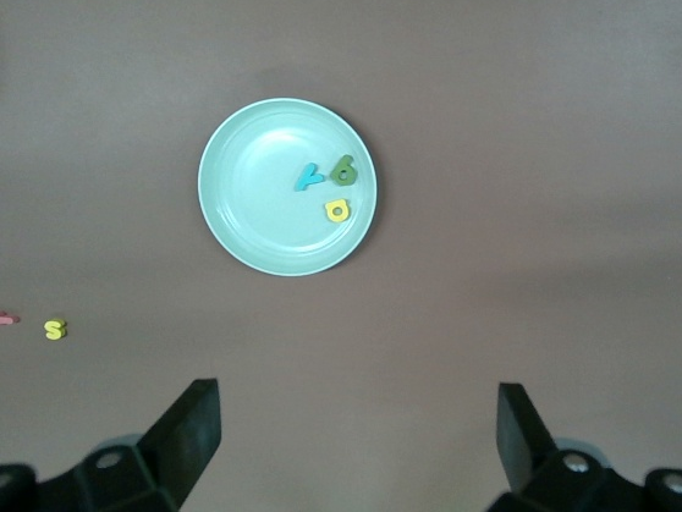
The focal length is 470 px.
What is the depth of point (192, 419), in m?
0.13
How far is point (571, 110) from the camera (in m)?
0.52
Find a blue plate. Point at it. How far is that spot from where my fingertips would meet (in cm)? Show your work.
Where the fingertips would meet: pixel (362, 392), depth ≈ 16.4 cm
Blue plate: pixel (286, 172), depth ≈ 53.6 cm
Forward = object depth - fingertip depth = 53.6 - 16.4 = 37.2 cm
Right of the fingertips ≈ -11.1 cm
Down from the fingertips ≈ -11.4 cm
Distance = sqrt(forward^2 + right^2 + down^2) = sqrt(37.2^2 + (-11.1)^2 + (-11.4)^2) = 40.5 cm
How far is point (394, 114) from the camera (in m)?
0.53
